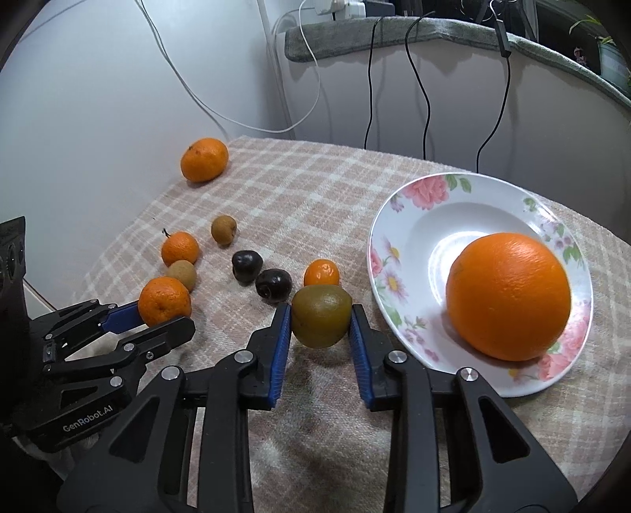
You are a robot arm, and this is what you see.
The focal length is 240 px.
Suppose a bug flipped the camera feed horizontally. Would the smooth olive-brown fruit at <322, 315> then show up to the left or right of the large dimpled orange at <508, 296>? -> Right.
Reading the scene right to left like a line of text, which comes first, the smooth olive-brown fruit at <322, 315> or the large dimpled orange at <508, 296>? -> The large dimpled orange.
